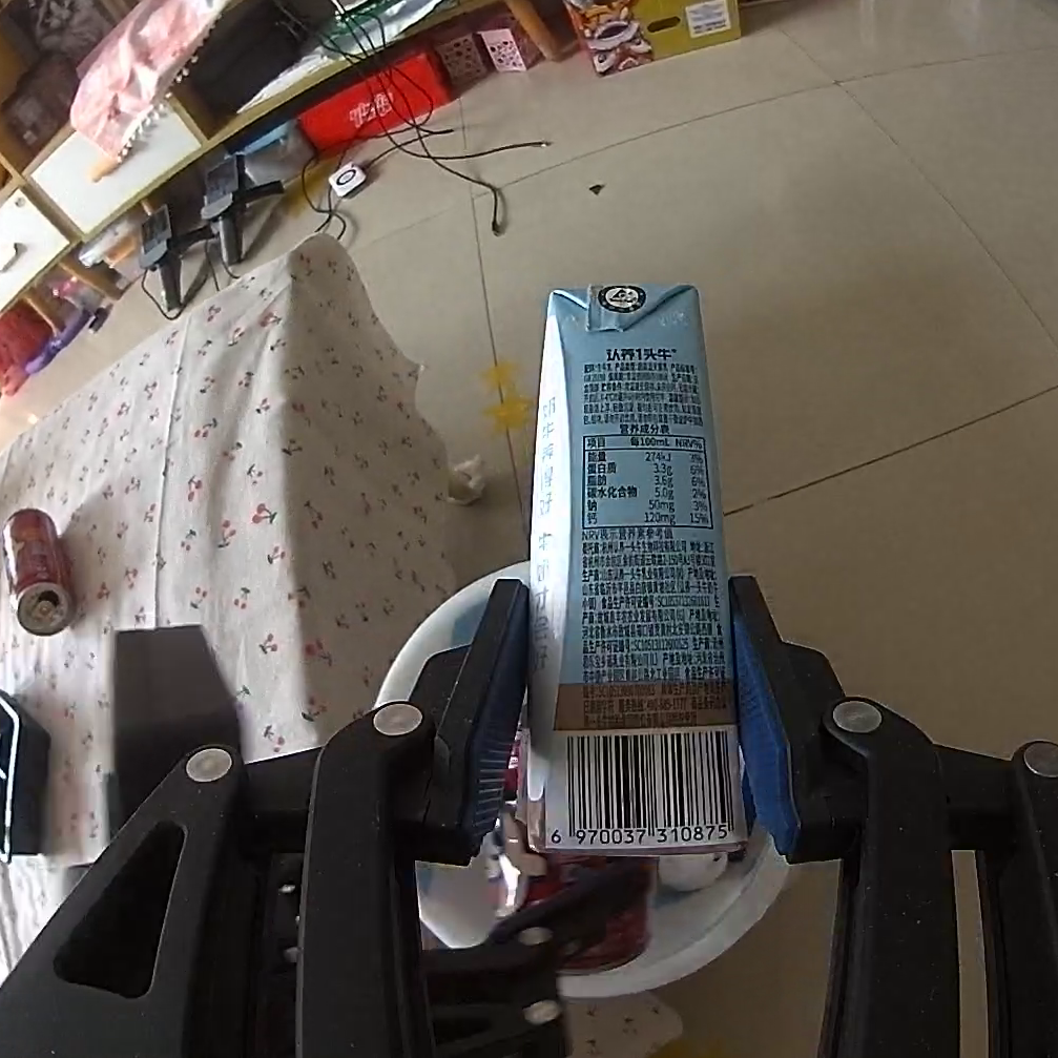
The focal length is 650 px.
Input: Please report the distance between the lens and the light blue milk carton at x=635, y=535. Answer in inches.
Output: Around 4 inches.
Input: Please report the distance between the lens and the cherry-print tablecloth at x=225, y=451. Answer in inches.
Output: Around 14 inches.
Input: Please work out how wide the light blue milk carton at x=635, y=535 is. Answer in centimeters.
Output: 3 centimeters wide.
